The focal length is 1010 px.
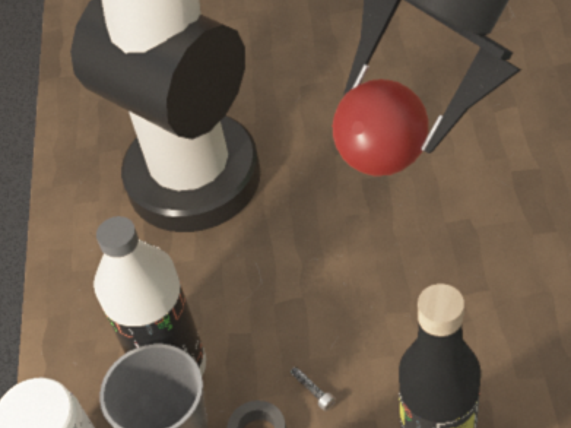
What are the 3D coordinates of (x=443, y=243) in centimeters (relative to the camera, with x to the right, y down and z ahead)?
(15.2, 2.8, 97.7)

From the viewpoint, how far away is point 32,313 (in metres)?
0.982

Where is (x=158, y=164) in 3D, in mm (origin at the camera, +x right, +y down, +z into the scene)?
(-124, -48, 987)

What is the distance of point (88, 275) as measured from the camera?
1002 millimetres

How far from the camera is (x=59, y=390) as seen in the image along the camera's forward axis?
78.0 centimetres

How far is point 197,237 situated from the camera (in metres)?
1.016

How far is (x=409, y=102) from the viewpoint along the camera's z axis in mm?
681

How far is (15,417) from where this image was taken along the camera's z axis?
0.770 m

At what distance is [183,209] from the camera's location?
994 mm

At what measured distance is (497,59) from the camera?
2.149 feet

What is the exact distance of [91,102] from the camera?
45.31 inches
